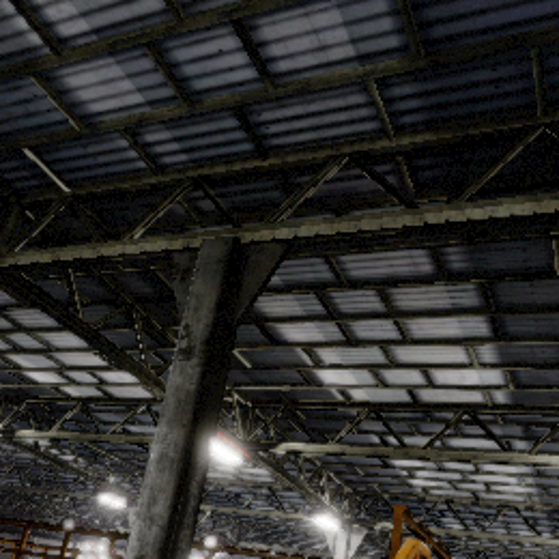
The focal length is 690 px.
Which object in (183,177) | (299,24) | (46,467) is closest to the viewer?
(299,24)

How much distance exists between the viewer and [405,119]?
7.10 m

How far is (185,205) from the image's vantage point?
8.88m

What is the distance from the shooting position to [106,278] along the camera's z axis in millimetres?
10986

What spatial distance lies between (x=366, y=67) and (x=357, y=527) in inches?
666

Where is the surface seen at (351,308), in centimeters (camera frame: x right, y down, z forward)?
(110, 51, 1074)

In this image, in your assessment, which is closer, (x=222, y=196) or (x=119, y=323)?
(x=222, y=196)

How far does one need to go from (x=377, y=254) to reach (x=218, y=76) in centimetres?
342

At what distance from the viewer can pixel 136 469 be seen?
23.4 meters

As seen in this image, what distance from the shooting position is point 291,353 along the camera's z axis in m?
12.7

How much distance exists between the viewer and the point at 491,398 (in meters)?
12.8

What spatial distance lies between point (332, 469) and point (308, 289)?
1070 centimetres

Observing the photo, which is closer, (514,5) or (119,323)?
(514,5)

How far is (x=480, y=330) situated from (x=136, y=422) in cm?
1085

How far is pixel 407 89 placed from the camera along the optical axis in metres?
6.77

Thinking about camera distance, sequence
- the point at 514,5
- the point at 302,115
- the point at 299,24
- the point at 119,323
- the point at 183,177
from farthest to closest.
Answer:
the point at 119,323, the point at 183,177, the point at 302,115, the point at 299,24, the point at 514,5

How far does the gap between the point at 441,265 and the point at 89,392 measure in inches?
425

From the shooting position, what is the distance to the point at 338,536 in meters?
20.3

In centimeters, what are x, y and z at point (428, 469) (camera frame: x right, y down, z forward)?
(389, 506, 1771)

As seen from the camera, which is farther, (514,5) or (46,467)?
(46,467)

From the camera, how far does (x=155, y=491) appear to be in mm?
6002

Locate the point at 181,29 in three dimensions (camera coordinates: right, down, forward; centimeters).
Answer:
(-90, -221, 647)

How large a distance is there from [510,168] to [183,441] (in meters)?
4.40
